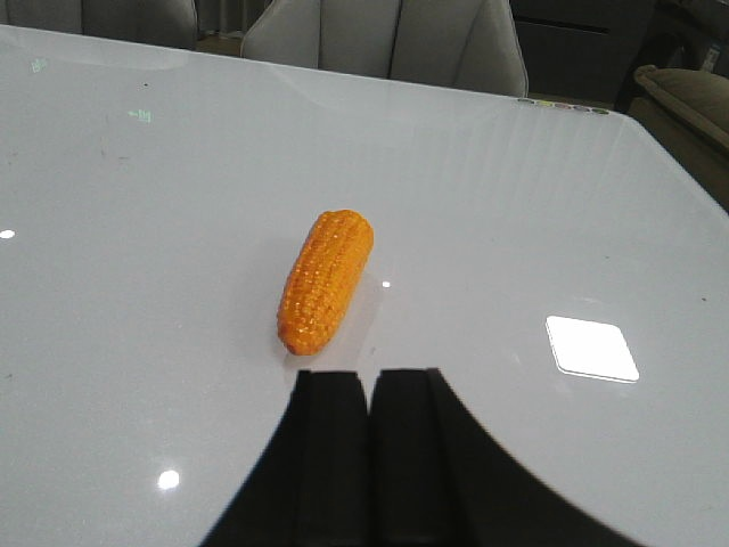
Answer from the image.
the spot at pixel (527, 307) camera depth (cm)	41
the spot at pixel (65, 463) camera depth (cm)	26
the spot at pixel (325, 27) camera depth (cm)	98
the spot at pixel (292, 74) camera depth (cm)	82
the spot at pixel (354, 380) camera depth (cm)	11
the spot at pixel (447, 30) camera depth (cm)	97
